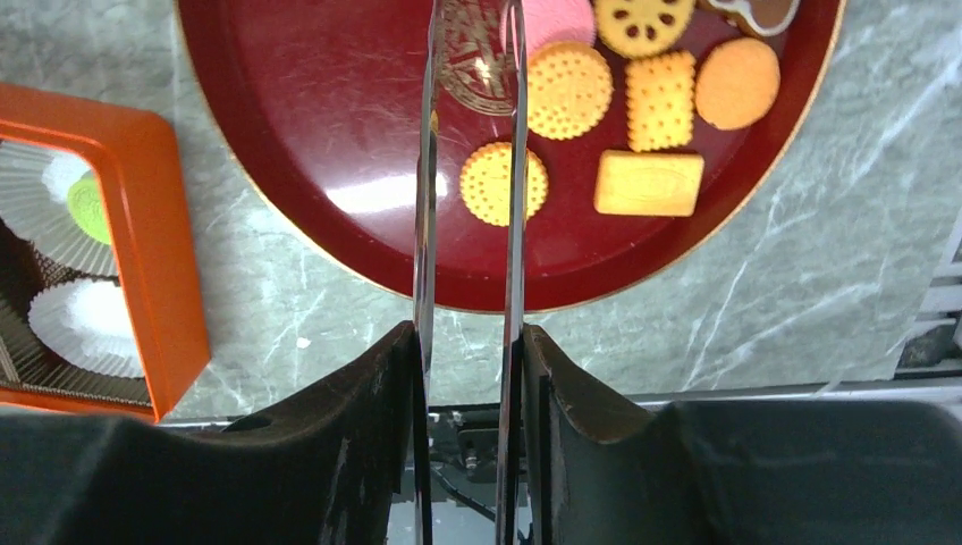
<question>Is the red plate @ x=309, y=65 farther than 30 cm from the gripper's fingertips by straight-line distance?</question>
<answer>no</answer>
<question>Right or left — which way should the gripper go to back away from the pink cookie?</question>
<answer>left</answer>
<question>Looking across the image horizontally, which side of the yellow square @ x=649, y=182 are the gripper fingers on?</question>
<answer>left</answer>
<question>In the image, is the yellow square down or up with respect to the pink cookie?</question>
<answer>down</answer>
